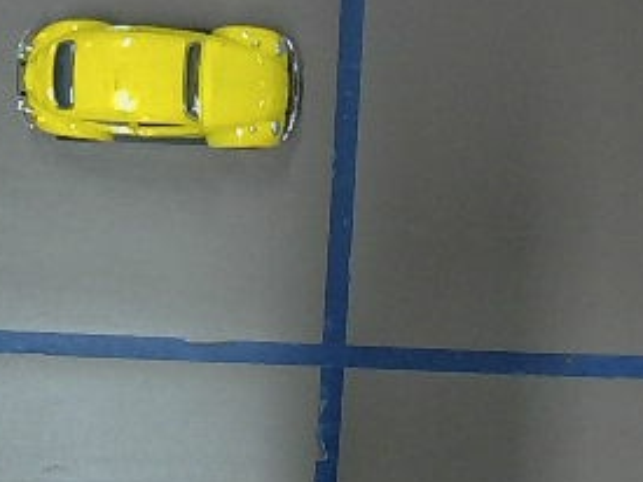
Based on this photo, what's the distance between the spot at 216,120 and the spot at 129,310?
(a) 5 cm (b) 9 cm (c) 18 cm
b
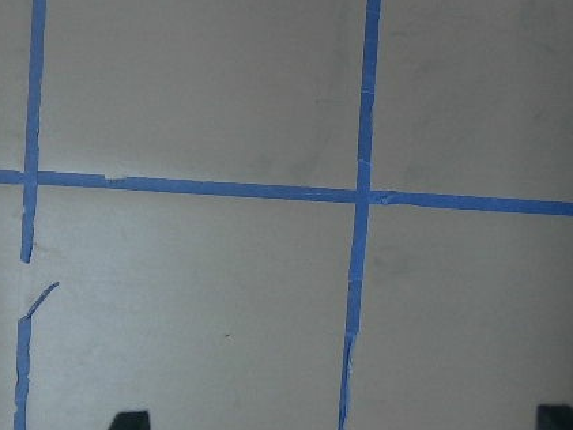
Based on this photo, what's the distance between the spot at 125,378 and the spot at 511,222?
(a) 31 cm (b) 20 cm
a
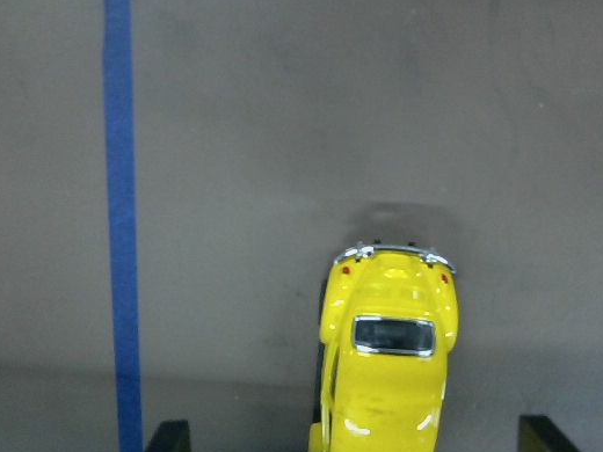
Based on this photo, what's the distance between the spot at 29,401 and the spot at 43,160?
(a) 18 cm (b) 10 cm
b
